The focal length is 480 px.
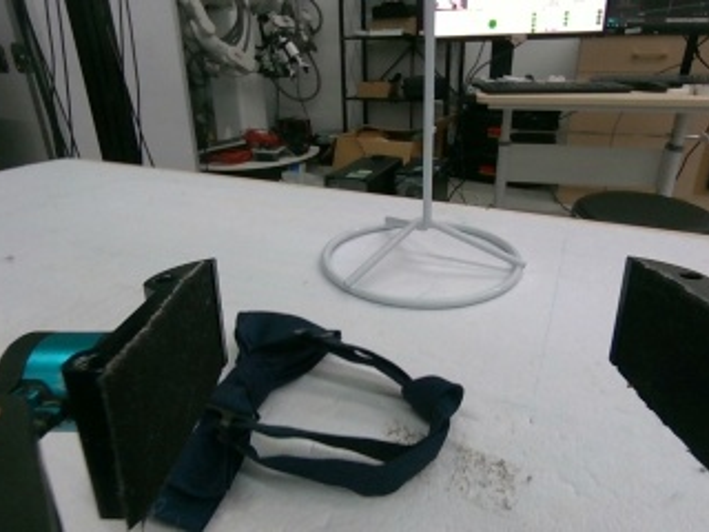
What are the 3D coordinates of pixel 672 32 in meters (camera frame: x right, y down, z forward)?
(1.008, -0.742, 1.487)

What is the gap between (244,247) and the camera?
367 millimetres

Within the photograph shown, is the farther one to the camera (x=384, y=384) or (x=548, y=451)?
(x=384, y=384)

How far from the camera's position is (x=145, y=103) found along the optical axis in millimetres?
2456

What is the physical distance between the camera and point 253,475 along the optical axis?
0.17 metres

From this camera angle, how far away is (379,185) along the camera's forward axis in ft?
5.78

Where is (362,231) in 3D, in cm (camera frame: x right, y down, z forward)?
(0.6, -2.7, 38.3)

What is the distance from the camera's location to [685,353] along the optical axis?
3.12 inches

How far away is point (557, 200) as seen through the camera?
2393 millimetres

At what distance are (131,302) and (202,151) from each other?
9.532ft

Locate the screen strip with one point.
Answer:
(608, 16)

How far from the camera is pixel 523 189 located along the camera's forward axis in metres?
2.55

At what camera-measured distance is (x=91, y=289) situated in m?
0.31

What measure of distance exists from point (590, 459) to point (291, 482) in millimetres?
108

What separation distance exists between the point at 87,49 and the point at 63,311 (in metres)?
1.36

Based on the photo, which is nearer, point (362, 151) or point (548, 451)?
point (548, 451)

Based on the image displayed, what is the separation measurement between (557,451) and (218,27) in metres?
3.17

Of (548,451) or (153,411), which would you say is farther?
(548,451)
